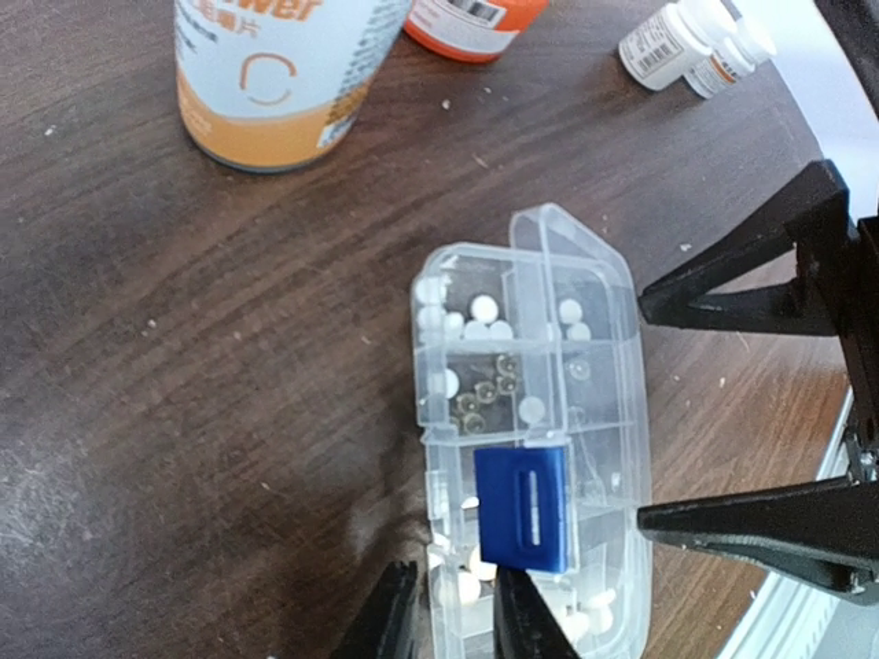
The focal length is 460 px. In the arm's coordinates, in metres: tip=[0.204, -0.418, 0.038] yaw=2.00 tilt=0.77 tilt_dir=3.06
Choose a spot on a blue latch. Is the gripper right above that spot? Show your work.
Blue latch: pixel (519, 481)
Where the gripper would land: (434, 569)
Gap right in the image ≈ 0.005 m
Gap up in the image ≈ 0.024 m
Image right, in the arm's axes = (cos(yaw), sin(yaw)) = (cos(2.00), sin(2.00)) = (-0.416, 0.909)
Image up, in the arm's axes = (-sin(yaw), cos(yaw)) = (-0.909, -0.416)
Move = gap right × image right + gap up × image up = 0.005 × (-0.416, 0.909) + 0.024 × (-0.909, -0.416) = (-0.024, -0.005) m
Target = tip + move = (0.204, -0.418) + (-0.024, -0.005) = (0.180, -0.423) m
Length of the move = √((-0.024)² + (-0.005)²) = 0.025 m
Lined up (within 0.02 m)? 0.025 ≥ 0.02, so no
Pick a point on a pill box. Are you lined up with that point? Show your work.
Pill box: pixel (547, 385)
Where the gripper would land: (434, 569)
Gap right in the image ≈ 0.028 m
Gap up in the image ≈ 0.047 m
Image right, in the arm's axes = (cos(yaw), sin(yaw)) = (cos(2.00), sin(2.00)) = (-0.416, 0.909)
Image up, in the arm's axes = (-sin(yaw), cos(yaw)) = (-0.909, -0.416)
Move = gap right × image right + gap up × image up = 0.028 × (-0.416, 0.909) + 0.047 × (-0.909, -0.416) = (-0.054, 0.006) m
Target = tip + move = (0.204, -0.418) + (-0.054, 0.006) = (0.150, -0.412) m
Length of the move = √((-0.054)² + 0.006²) = 0.054 m
Lined up (within 0.02 m)? 0.054 ≥ 0.02, so no
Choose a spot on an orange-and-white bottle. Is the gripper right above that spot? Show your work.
Orange-and-white bottle: pixel (276, 74)
Where the gripper would land: (434, 569)
Gap right in the image ≈ -0.050 m
Gap up in the image ≈ 0.100 m
Image right, in the arm's axes = (cos(yaw), sin(yaw)) = (cos(2.00), sin(2.00)) = (-0.416, 0.909)
Image up, in the arm's axes = (-sin(yaw), cos(yaw)) = (-0.909, -0.416)
Move = gap right × image right + gap up × image up = -0.050 × (-0.416, 0.909) + 0.100 × (-0.909, -0.416) = (-0.070, -0.087) m
Target = tip + move = (0.204, -0.418) + (-0.070, -0.087) = (0.134, -0.505) m
Length of the move = √((-0.070)² + (-0.087)²) = 0.112 m
Lined up (within 0.02 m)? 0.112 ≥ 0.02, so no
